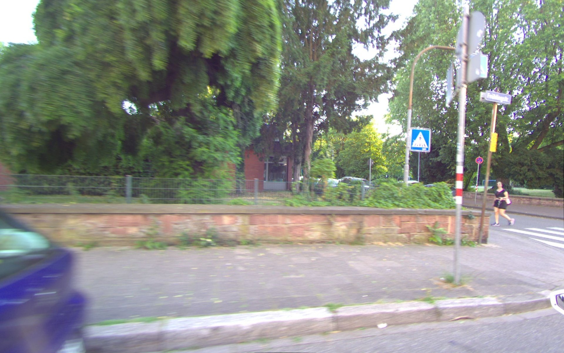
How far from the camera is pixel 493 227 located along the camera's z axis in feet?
31.5

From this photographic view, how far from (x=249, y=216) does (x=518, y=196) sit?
2166cm

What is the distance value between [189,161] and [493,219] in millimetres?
11503

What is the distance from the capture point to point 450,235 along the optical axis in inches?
253

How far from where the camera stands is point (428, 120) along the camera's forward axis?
24.3 m

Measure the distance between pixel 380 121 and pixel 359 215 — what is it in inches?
1600

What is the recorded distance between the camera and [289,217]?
19.0 feet

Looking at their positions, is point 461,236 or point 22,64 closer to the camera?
point 22,64

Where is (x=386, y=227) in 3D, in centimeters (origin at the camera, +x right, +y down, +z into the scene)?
(221, 101, 626)

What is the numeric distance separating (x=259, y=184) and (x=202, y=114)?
12.1 m

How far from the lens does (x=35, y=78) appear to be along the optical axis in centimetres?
444

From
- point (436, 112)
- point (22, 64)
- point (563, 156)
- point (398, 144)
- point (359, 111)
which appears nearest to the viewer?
point (22, 64)

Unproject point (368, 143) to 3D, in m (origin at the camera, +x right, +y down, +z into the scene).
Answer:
(13.39, -5.30, 46.01)

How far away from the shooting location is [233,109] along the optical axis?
9034mm

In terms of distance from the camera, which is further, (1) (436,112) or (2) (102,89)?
(1) (436,112)

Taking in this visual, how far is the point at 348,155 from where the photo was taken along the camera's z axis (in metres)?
49.7

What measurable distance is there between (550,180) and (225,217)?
2412cm

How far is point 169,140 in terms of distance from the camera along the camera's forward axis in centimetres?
674

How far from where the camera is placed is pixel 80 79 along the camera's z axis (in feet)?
15.6

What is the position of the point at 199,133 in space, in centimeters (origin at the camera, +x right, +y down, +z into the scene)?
(-189, -96, 643)

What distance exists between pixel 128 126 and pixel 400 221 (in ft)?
29.8

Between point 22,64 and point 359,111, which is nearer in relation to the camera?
point 22,64

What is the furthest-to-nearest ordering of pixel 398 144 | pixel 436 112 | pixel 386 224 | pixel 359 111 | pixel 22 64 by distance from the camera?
pixel 398 144, pixel 436 112, pixel 359 111, pixel 386 224, pixel 22 64
